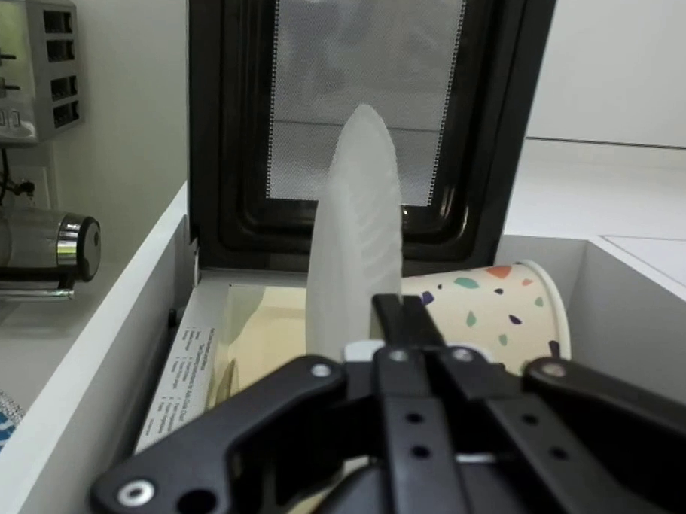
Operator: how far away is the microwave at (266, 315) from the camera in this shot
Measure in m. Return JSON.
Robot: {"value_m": 0.485}
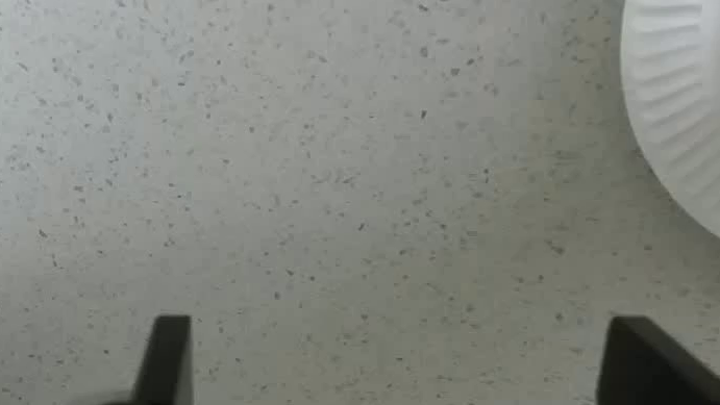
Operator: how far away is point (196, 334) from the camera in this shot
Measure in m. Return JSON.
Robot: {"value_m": 0.414}
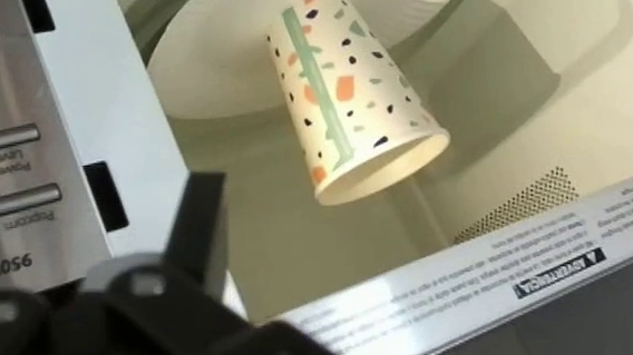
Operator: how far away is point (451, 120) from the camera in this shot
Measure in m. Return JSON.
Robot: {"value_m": 0.666}
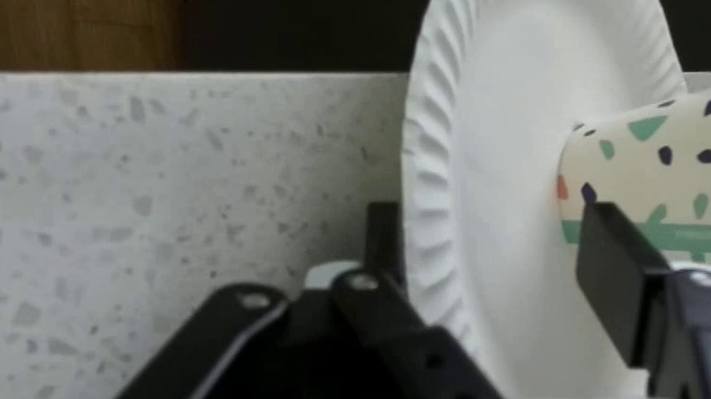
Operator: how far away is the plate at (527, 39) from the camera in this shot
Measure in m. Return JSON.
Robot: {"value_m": 0.224}
